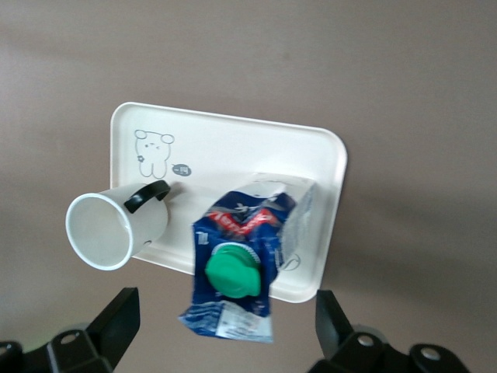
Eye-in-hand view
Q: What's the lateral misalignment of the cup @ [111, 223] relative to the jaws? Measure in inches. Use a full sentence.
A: The lateral move that lines the hand up with the cup @ [111, 223] is 7 in left.
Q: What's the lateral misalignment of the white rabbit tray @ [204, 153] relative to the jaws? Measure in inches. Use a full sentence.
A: The lateral move that lines the hand up with the white rabbit tray @ [204, 153] is 2 in left.
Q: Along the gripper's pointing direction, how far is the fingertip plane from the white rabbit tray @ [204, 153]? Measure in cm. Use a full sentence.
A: The fingertips would come level with the white rabbit tray @ [204, 153] after a forward move of 23 cm.
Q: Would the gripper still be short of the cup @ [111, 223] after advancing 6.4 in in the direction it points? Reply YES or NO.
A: YES
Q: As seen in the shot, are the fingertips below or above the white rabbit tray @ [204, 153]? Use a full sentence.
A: The fingertips appear below the white rabbit tray @ [204, 153] in the shot.
